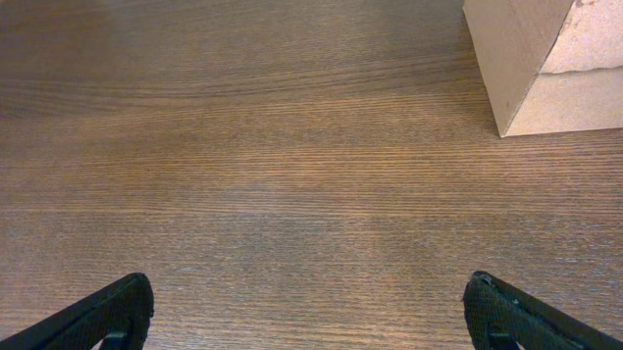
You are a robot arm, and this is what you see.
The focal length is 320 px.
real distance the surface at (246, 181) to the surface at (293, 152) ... 40mm
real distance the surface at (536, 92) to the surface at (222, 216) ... 201mm
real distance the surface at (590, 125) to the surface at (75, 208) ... 364mm
